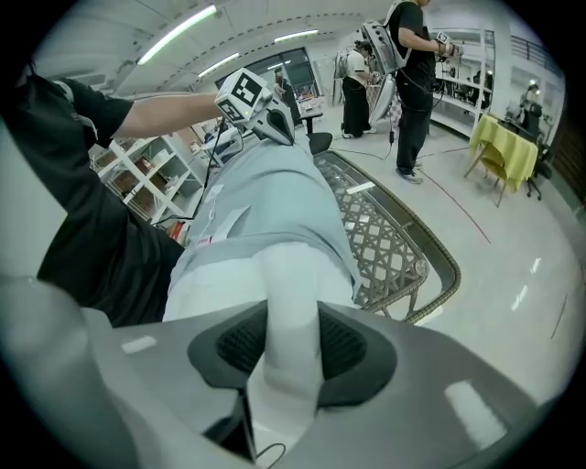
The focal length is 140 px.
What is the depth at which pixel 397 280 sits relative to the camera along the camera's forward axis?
21.1 cm

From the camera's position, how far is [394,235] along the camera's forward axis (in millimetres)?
260

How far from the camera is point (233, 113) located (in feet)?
0.65

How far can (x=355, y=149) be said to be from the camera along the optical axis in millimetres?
1696

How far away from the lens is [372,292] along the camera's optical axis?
0.22m

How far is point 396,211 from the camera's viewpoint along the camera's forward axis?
0.939ft

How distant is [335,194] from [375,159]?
63.34 inches

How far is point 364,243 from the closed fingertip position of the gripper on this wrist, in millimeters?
241

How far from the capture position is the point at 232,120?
0.22 meters

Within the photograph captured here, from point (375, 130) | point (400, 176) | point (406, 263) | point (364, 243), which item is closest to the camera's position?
point (406, 263)

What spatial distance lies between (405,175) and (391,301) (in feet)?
4.95

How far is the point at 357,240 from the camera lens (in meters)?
0.29

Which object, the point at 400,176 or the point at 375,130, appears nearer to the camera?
the point at 400,176

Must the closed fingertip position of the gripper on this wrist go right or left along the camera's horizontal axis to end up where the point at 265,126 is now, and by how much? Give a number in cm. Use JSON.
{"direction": "left", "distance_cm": 5.1}

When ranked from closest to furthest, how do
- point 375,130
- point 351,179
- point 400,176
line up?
point 351,179 < point 400,176 < point 375,130

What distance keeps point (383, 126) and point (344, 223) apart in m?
2.96

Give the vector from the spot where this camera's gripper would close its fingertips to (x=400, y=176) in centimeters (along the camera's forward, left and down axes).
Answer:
(106.0, -115.1, -67.0)

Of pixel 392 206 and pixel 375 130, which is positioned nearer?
pixel 392 206

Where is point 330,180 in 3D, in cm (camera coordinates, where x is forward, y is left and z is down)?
(43.9, -12.9, -18.2)

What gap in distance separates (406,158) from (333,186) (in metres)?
1.23

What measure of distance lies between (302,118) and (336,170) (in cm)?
111.2

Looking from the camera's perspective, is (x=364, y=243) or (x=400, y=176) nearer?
(x=364, y=243)

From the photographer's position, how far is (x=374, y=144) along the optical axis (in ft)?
5.40

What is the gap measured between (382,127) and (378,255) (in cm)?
296.3

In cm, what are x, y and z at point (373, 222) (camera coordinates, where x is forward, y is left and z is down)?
(29.8, -19.2, -3.0)

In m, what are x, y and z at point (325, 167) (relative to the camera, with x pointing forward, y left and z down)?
(0.494, -0.130, -0.262)
